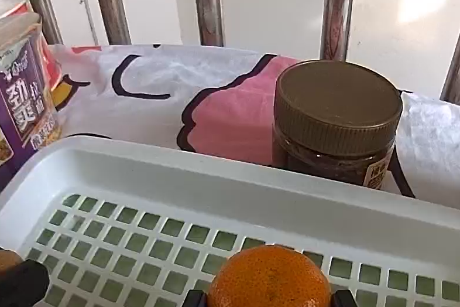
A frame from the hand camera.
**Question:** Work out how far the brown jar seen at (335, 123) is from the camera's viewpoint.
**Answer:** 16.5 cm

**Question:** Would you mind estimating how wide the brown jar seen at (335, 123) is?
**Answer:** 6.5 cm

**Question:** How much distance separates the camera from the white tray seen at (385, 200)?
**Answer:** 17.3 cm

